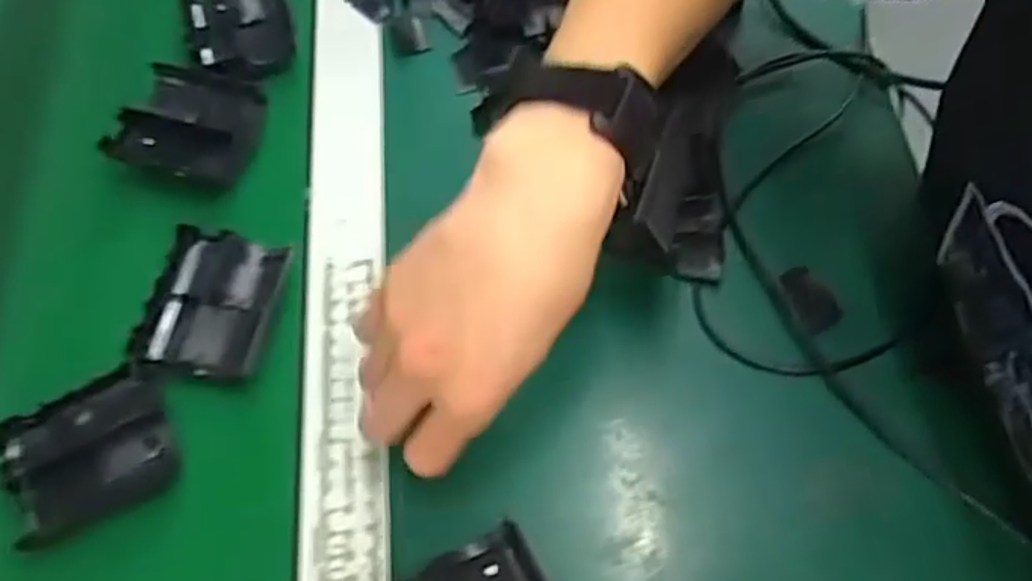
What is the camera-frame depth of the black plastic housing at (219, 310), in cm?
44.8
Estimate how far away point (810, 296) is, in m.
0.432
